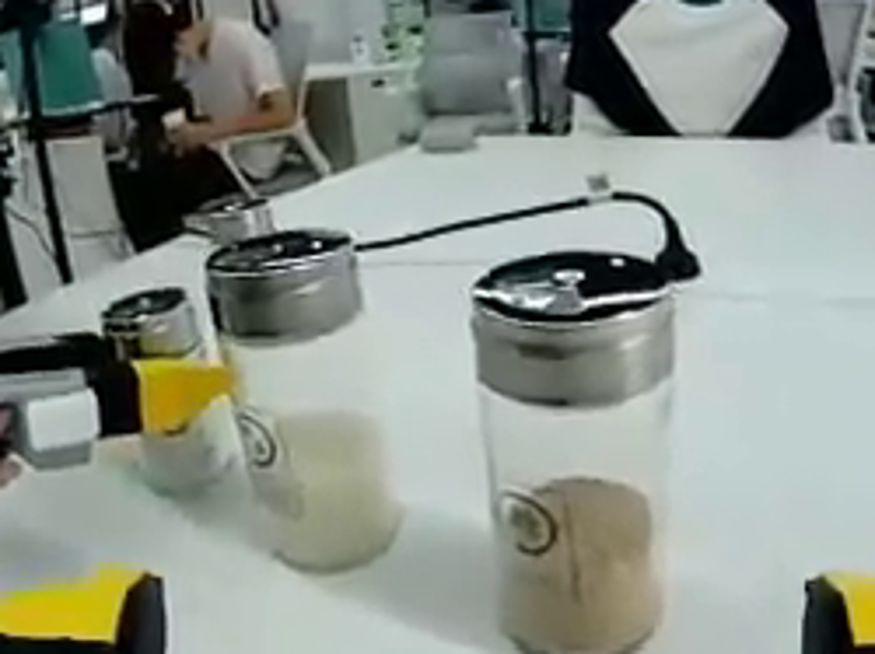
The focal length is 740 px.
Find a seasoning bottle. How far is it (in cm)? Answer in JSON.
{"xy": [572, 327], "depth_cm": 17.2}
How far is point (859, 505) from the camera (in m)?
0.257
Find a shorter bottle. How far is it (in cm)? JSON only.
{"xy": [152, 323], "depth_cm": 29.1}
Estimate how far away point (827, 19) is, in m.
1.766
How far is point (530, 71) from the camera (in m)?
3.703
